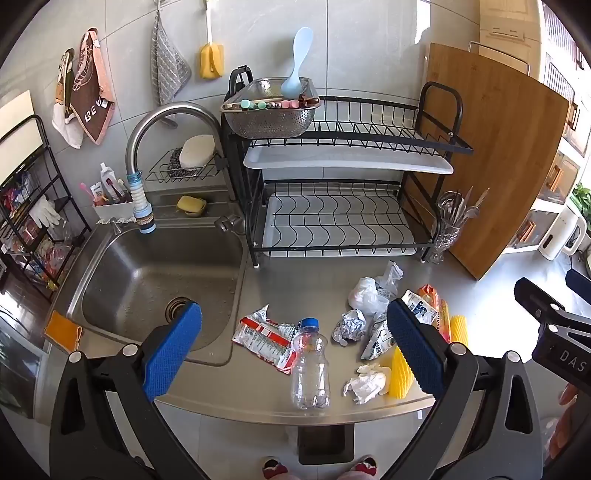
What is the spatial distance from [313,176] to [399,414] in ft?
1.98

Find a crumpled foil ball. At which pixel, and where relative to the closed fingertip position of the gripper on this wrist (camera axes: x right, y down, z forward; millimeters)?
(349, 325), offset (92, 115, 231)

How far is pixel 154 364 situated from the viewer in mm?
62

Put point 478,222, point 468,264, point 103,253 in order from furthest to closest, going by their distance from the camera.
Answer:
1. point 103,253
2. point 468,264
3. point 478,222

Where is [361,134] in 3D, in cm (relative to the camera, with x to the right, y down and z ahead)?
(8.8, -13.9, 27.7)

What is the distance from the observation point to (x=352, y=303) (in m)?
0.41

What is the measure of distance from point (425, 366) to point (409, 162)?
0.34 metres

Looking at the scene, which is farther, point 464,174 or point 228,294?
point 228,294

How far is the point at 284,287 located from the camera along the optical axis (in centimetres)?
47.0

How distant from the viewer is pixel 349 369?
1.128 feet

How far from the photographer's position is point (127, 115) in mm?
457

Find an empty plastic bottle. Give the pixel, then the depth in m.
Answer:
(309, 363), 0.317 m

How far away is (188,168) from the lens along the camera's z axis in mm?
423

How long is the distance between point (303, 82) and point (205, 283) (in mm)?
676

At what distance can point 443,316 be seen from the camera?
361 millimetres

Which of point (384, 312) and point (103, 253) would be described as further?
point (103, 253)

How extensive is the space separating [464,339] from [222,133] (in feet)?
2.10

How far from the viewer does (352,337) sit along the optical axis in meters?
0.36

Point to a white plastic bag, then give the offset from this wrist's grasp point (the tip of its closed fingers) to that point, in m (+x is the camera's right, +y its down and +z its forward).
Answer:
(364, 293), offset (0.129, 0.069, 0.274)

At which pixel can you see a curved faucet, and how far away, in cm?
(132, 150), 30.7 cm

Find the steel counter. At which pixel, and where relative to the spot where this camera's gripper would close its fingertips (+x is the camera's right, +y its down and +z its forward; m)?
[258, 391], offset (-0.064, 0.227, 0.189)

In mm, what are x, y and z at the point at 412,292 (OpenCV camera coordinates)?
(256, 120, 445)

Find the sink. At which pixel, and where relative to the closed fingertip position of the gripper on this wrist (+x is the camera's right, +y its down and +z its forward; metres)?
(155,280), offset (-0.532, 0.127, 0.602)
